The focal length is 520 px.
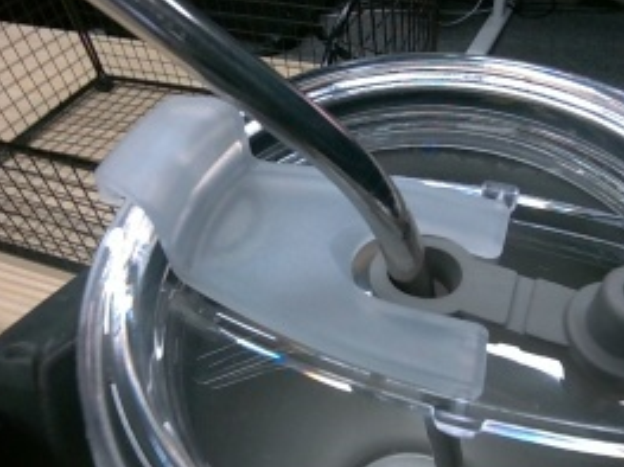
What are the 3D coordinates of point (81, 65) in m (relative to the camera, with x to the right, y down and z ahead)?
(-0.226, -0.167, 0.536)

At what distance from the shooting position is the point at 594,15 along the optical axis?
183.8 cm

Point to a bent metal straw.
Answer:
[231,72]

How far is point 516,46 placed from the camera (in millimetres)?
1729

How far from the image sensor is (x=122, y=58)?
20.76 inches

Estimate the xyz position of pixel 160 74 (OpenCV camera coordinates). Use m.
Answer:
(-0.142, -0.151, 0.504)

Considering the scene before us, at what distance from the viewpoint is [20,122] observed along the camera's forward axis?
47.5 cm

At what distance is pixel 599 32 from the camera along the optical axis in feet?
5.742

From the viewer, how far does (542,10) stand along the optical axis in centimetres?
189.3

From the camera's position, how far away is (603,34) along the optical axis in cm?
172.9

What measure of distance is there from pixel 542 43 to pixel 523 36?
0.080 meters

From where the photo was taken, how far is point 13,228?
1.222 ft
